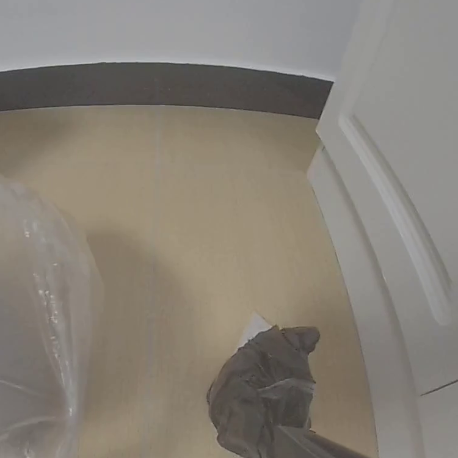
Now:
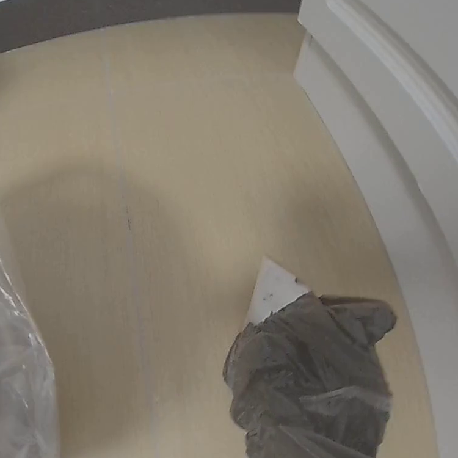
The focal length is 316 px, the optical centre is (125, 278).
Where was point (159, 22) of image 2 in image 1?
[204, 110]
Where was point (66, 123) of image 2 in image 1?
[115, 180]
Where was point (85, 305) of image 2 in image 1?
[106, 325]
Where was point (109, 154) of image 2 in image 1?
[146, 213]
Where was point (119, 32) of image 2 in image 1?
[170, 112]
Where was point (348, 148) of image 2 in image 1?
[338, 241]
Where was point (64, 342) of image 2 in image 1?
[83, 351]
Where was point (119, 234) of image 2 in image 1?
[143, 277]
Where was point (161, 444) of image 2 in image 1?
[147, 447]
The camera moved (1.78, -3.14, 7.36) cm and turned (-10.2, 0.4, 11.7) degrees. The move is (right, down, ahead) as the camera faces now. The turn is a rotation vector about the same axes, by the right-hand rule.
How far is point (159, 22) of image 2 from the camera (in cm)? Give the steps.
In image 1: (204, 110)
Lens distortion: too large to triangulate
Depth ≈ 45.8 cm
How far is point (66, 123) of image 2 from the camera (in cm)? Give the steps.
In image 1: (115, 180)
Lens distortion: too large to triangulate
Depth ≈ 38.5 cm
